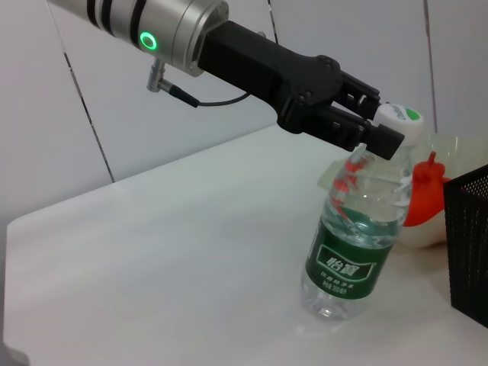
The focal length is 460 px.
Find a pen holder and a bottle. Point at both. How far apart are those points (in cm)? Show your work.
Pen holder: at (467, 192), depth ≈ 31.9 cm
Bottle: at (364, 211), depth ≈ 32.3 cm
Difference across the image ≈ 7.0 cm
Depth difference = 32.3 - 31.9 = 0.4 cm
Total distance = √(difference across the image² + depth difference²) = √(7.0² + 0.4²) = 7.0 cm
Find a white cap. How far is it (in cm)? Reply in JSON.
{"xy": [412, 125], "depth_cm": 30.0}
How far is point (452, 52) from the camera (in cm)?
59.2
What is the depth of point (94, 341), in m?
0.45
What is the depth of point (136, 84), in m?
0.87
